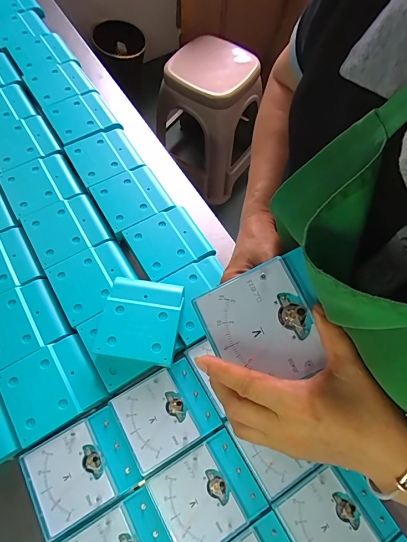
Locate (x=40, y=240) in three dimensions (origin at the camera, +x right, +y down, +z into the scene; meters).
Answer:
(-0.248, -0.047, 0.526)

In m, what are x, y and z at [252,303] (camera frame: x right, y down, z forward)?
(0.040, 0.027, 0.289)

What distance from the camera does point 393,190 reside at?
19.8cm

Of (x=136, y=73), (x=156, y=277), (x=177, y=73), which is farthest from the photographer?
(x=136, y=73)

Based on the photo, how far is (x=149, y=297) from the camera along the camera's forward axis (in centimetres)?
47.2

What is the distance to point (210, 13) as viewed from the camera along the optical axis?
1272mm

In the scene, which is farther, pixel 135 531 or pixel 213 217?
pixel 213 217

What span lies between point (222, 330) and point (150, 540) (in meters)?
0.28

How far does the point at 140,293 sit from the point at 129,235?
10.9 centimetres

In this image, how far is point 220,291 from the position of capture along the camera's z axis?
0.29m

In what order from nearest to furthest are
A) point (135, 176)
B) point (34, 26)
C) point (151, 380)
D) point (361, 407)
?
point (361, 407), point (151, 380), point (135, 176), point (34, 26)

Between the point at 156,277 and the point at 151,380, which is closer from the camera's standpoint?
the point at 151,380

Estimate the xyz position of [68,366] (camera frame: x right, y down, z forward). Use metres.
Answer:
(-0.177, 0.125, 0.455)

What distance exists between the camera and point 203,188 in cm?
146.8

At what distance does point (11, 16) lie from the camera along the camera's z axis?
72.9 centimetres

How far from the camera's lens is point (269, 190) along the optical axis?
0.38 meters

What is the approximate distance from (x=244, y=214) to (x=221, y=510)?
0.34 m

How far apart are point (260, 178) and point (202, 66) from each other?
3.352 ft

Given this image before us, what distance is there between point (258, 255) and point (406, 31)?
0.649 feet

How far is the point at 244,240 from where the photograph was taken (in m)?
0.35

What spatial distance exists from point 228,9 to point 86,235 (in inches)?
48.91

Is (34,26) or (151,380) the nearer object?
(151,380)

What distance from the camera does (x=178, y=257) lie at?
52.5 centimetres
